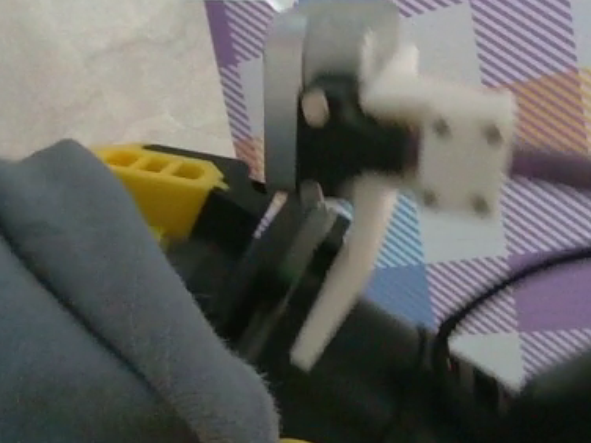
(1) how far away is the spot at pixel (189, 179) from the camera in this shot
1. 0.20 m
2. 0.12 m
Solution: 1
(2) For the spot at pixel (411, 223) and the spot at pixel (27, 406), how much farther from the camera is the first?
1. 0.59 m
2. 0.86 m
Solution: 1
(3) For the log: distance between the spot at pixel (330, 16) and the spot at pixel (203, 27)?
1. 0.54 m
2. 0.82 m
Solution: 1
(4) depth from camera for the spot at pixel (203, 27)
1. 0.30 m
2. 0.63 m
3. 0.44 m
4. 0.21 m
Solution: 2
(5) Is the spot at pixel (200, 336) or is the spot at pixel (330, 16) the farther one from the camera?
1. the spot at pixel (200, 336)
2. the spot at pixel (330, 16)
Solution: 2
